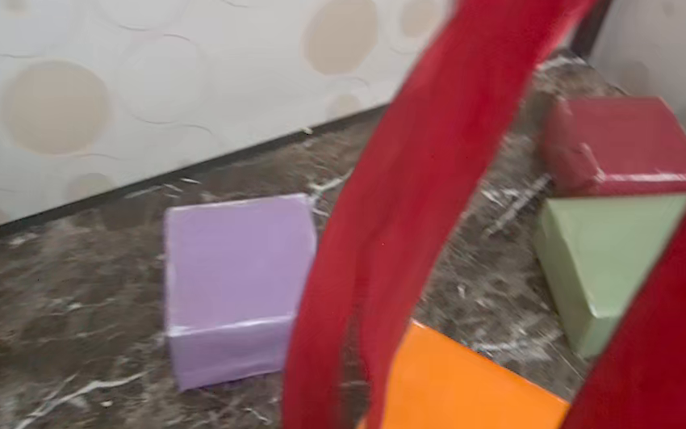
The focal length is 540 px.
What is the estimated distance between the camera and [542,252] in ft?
1.857

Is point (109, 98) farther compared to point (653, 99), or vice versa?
point (653, 99)

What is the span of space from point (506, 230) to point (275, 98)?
1.051ft

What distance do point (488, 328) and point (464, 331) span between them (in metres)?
0.024

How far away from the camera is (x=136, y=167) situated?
0.654 m

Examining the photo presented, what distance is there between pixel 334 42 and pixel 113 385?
435mm

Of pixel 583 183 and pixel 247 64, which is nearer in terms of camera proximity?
pixel 583 183

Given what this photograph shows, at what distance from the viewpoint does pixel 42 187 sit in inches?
24.05

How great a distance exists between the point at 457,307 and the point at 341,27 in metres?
0.345

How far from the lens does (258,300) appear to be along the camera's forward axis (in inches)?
17.59

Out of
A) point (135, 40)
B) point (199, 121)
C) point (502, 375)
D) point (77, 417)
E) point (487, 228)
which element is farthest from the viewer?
point (199, 121)

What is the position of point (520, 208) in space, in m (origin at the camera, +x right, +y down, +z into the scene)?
(0.206, -0.008, 0.628)

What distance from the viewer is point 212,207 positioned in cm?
50.5

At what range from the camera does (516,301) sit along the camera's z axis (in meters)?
0.549

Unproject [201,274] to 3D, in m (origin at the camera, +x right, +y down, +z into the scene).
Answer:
(-0.119, 0.046, 0.461)

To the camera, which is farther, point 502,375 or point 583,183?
point 583,183

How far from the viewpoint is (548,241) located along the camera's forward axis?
0.554 m

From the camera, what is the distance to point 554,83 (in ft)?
2.563

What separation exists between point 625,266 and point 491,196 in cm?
17.2

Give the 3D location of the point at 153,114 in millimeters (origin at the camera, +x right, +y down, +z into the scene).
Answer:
(-216, -109, 618)

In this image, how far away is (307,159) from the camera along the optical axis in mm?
663

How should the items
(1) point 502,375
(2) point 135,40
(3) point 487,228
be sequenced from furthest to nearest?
(3) point 487,228 > (2) point 135,40 > (1) point 502,375
